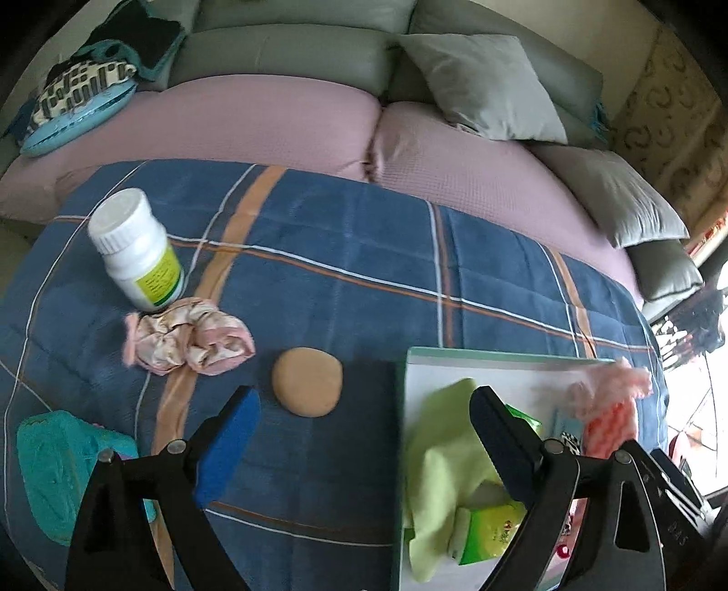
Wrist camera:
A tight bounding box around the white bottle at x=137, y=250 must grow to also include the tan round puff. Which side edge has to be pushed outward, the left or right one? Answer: Right
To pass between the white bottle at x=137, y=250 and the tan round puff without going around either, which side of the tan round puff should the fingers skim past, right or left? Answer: Left
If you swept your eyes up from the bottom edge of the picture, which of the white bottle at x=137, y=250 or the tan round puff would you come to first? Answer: The tan round puff
